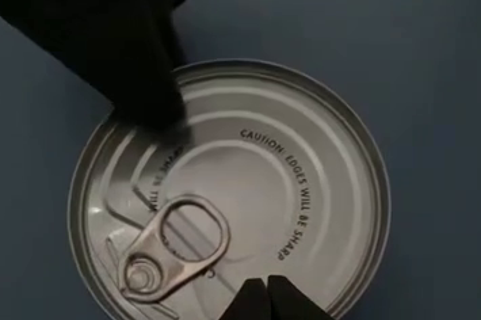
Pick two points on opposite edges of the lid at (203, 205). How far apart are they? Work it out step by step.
True size ≈ 9.2 cm
Edge pixels: (71, 239), (381, 161)
Apparent size = √((381 − 71)² + (239 − 161)²) = 320 px
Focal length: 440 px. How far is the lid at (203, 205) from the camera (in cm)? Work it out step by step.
Depth = focal length × true size ÷ apparent size = 440 × 9.2 ÷ 320 = 12.6 cm
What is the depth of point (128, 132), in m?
0.14
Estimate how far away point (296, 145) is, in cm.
13.4
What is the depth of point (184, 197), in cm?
13.3
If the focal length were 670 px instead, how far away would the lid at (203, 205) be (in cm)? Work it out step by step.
Depth = focal length × true size ÷ apparent size = 670 × 9.2 ÷ 320 = 19.3 cm
